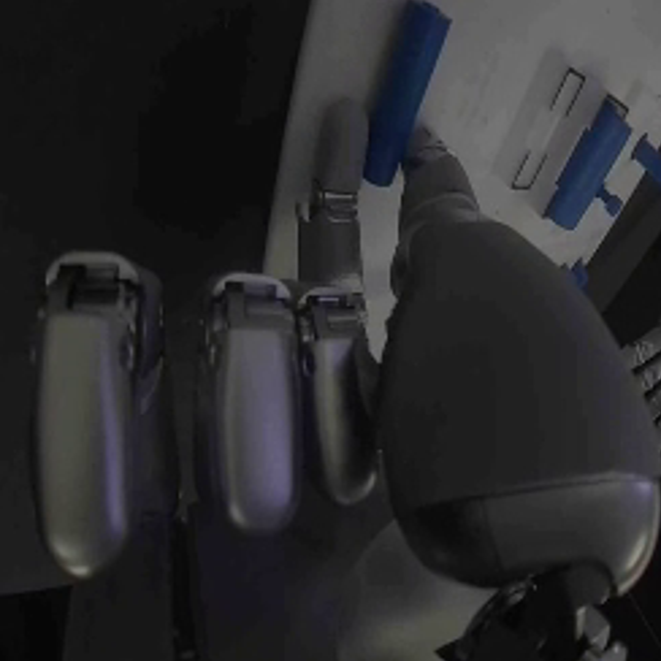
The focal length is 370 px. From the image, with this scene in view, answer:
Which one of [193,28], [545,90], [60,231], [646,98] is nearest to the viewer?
[193,28]

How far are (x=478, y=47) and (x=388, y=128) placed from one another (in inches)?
1.77

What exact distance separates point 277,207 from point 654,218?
60.9cm

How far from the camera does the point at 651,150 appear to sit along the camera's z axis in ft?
0.639

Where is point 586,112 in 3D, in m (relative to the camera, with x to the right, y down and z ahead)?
(0.132, -0.086, 0.142)

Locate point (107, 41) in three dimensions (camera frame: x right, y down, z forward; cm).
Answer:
(-5.9, -5.4, 7.0)

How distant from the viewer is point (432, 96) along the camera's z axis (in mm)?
117

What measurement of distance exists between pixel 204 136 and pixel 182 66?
1.9 centimetres

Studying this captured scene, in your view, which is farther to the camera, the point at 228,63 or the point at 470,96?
the point at 470,96

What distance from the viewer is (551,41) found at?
11.7 centimetres

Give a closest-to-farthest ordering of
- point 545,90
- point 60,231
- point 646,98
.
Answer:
point 60,231, point 545,90, point 646,98

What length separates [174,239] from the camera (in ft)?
0.388

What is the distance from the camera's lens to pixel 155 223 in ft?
0.365

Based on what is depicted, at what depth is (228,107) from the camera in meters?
0.095

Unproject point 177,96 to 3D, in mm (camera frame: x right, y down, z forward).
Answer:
(-44, -50, 87)

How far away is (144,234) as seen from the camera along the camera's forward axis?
0.368ft

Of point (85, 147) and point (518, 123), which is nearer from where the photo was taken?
point (85, 147)

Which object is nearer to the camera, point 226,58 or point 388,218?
point 226,58

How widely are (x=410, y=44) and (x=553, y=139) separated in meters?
0.108

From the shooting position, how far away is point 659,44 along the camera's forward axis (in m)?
0.147

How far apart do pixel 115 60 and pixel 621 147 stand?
22.5 cm

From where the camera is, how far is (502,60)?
0.116 meters
